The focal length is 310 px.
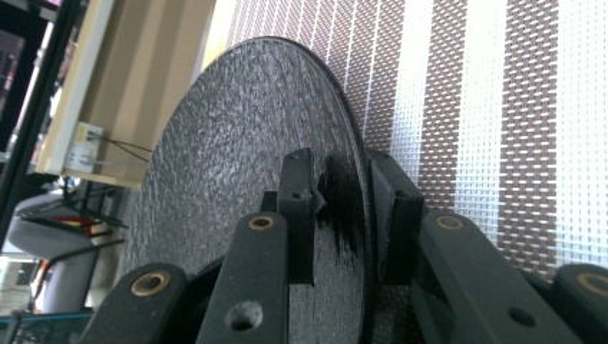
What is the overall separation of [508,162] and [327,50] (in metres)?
0.10

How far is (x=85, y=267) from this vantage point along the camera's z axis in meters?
1.53

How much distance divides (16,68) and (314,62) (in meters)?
1.72

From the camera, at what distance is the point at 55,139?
1.04 meters

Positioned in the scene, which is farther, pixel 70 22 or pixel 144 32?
pixel 144 32

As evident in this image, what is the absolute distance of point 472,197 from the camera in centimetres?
8.6

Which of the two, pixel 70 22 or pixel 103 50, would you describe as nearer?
pixel 70 22

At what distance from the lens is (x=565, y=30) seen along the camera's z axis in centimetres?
7.8

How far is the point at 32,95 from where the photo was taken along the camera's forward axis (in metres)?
0.72

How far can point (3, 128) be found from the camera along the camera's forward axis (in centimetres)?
124.0

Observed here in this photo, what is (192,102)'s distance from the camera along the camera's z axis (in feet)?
0.62

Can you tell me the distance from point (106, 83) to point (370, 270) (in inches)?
54.08

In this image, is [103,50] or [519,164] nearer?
[519,164]

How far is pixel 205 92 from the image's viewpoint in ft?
0.60

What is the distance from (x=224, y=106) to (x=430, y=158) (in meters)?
0.11

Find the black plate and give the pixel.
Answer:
(237, 178)

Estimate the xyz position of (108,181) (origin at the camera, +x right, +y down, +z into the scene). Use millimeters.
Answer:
(-722, 34, 1141)

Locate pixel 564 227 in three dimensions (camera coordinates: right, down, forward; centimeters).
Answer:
(5.9, 1.3, 7.0)
